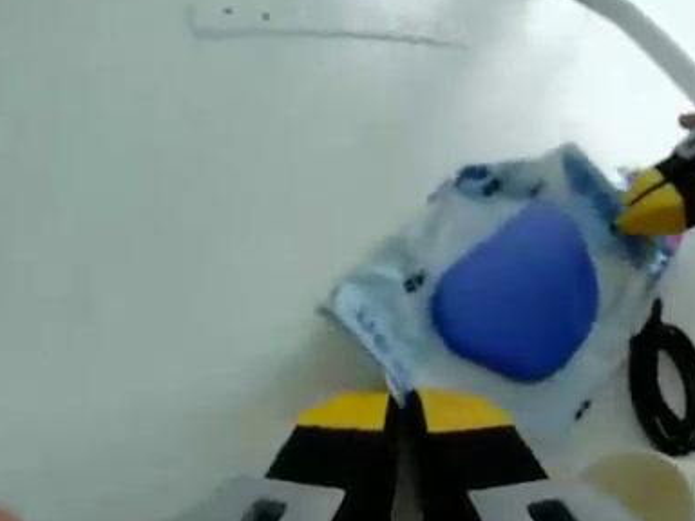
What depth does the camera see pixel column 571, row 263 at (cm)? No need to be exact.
17 cm
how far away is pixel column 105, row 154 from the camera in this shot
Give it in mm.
166 mm
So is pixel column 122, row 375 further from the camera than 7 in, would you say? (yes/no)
No
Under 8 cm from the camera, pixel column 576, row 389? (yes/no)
No
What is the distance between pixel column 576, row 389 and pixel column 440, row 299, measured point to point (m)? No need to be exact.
0.09 m
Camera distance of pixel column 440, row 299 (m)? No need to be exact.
0.15 m
